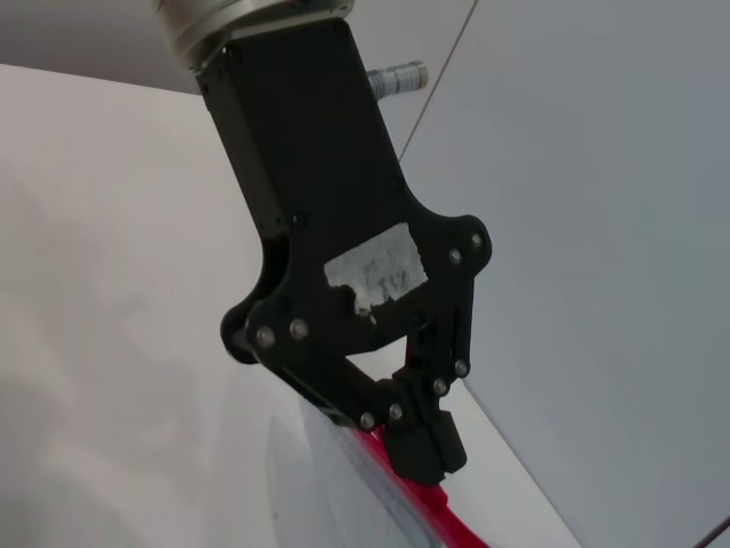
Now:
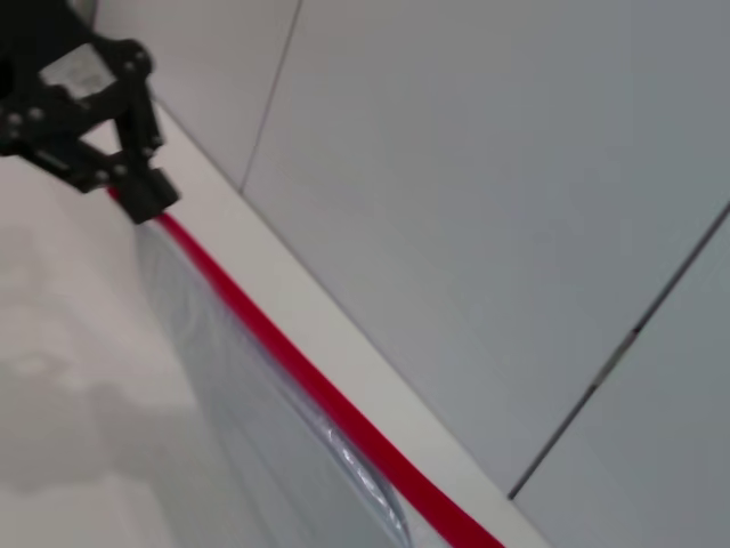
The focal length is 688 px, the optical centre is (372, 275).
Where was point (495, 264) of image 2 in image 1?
[647, 360]
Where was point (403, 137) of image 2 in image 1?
[553, 210]
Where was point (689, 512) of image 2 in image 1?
out of view
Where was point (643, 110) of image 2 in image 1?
out of view
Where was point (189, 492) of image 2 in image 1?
out of view
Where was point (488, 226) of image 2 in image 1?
[643, 318]
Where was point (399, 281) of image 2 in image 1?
[531, 358]
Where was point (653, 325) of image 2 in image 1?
out of view
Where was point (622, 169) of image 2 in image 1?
out of view
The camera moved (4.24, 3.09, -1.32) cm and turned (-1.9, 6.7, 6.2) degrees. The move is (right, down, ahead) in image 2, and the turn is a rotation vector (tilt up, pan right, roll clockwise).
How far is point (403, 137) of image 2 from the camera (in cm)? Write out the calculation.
In image 1: (553, 210)
Lens distortion: small
Corrected for the turn = (553, 210) rotated by (1.9, -6.7, -6.2) degrees = (461, 174)
Disparity in x = 461 - 403 = 58 px
Pixels from centre = 461 - 372 = 89 px
Depth = (focal length × move right - pixels from centre × move ahead) / disparity = (688 × 4.24 - 89 × (-1.32)) / 58 = (2917.12 - (-117.48)) / 58 = 3034.6 / 58 = 52.3 cm
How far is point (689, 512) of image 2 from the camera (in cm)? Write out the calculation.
In image 1: out of view, so can't triangulate
Estimated depth ≈ 40.7 cm
